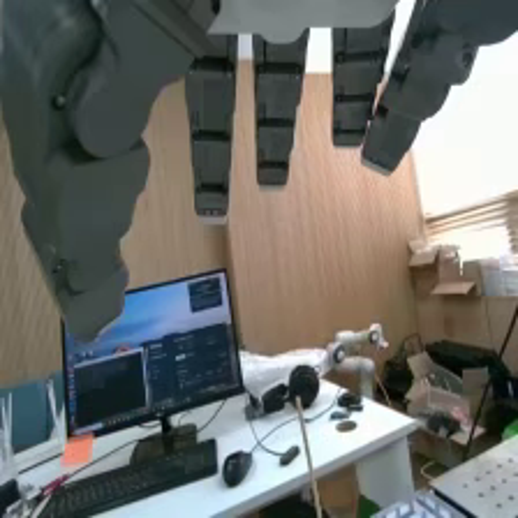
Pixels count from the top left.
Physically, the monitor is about 53 cm in length.
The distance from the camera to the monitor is 104 cm.
